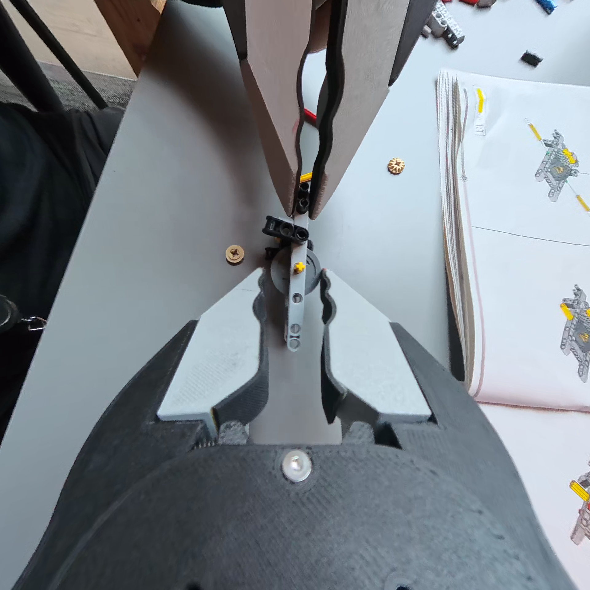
Does the camera see the spot at pixel (212, 377) from a shorter distance than the tan gear at (396, 166)?
[A] No
[B] Yes
Answer:
B
Would you say the beam at (296, 306) or the spot at pixel (553, 583) is farther from the camera?
[A] the spot at pixel (553, 583)
[B] the beam at (296, 306)
Answer:
B
which one is more distant the spot at pixel (167, 307) or the spot at pixel (535, 75)
[A] the spot at pixel (167, 307)
[B] the spot at pixel (535, 75)
Answer:
B
what depth is the spot at pixel (246, 378) at
[A] 5.3 inches
[B] 2.8 inches
Answer:
B
What distance is the spot at pixel (405, 115) from the camera at?
[A] 14.7 inches
[B] 8.1 inches
Answer:
B
what depth is the spot at pixel (510, 240) at
[A] 7.0 inches
[B] 4.4 inches
Answer:
A
distance from the spot at pixel (510, 240) to the tan gear at (396, 166)?
[A] 2.3 inches
[B] 3.9 inches
Answer:
B
